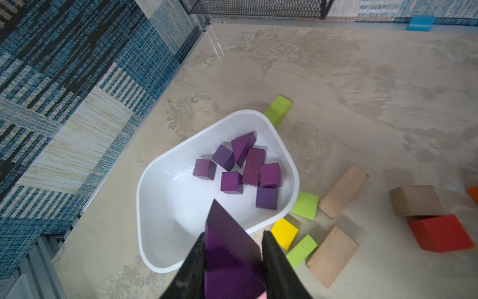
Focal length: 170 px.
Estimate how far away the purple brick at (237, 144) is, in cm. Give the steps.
Real size ≈ 3.4 cm
Edges: (231, 141), (248, 150)
Size in the image = sqrt((248 - 231)^2 + (150 - 141)^2) = 19 px
Distance = focal length * real size / size in the image = 170 * 3.4 / 19 = 30.4 cm
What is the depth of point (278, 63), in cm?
36.8
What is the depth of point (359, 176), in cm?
22.9
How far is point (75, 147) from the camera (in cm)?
41.3
